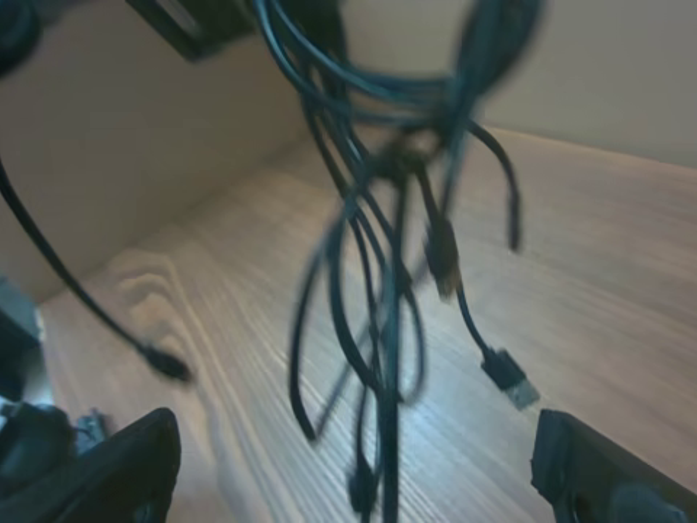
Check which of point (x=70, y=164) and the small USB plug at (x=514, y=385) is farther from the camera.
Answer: Point (x=70, y=164).
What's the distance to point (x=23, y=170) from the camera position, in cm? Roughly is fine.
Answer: 80 cm.
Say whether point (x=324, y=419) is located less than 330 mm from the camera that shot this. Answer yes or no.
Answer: No.
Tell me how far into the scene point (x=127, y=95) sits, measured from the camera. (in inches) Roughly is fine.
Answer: 33 in.
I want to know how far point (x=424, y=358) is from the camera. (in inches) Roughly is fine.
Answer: 20 in.
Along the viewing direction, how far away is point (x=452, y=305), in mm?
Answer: 544 mm.
